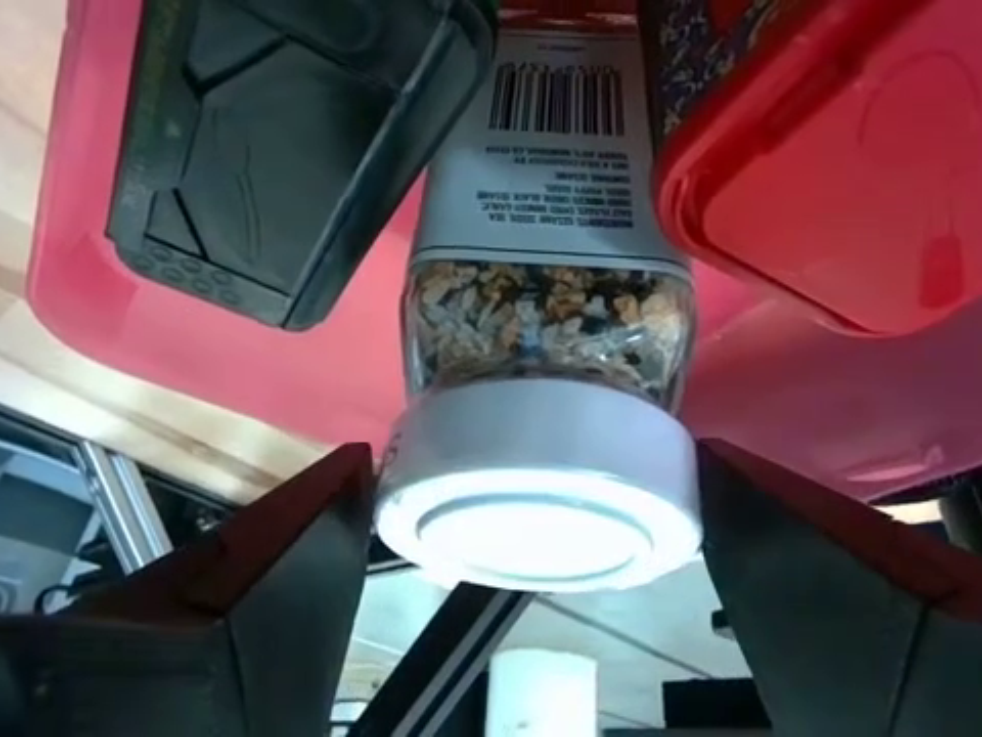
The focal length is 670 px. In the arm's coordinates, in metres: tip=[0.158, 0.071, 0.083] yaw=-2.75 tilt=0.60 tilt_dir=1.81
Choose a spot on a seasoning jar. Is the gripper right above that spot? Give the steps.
Seasoning jar: at (539, 492)
Going straight down, the gripper lands at: (548, 478)
Offset right in the picture ≈ -0.003 m
Offset up in the picture ≈ 0.022 m (measured parallel to the ground, though from here the point appears below the landing spot)
Picture right, in the arm's axes = (cos(yaw), sin(yaw)) = (cos(-2.75), sin(-2.75)) = (-0.924, -0.382)
Picture up, in the arm's axes = (-sin(yaw), cos(yaw)) = (0.382, -0.924)
Move = offset right × picture right + offset up × picture up = -0.003 × (-0.924, -0.382) + 0.022 × (0.382, -0.924) = (0.011, -0.019) m
Target = tip + move = (0.158, 0.071) + (0.011, -0.019) = (0.169, 0.052) m
Distance to move = √(0.011² + (-0.019)²) = 0.022 m
Lined up (within 0.02 m)? 0.022 ≥ 0.02, so no
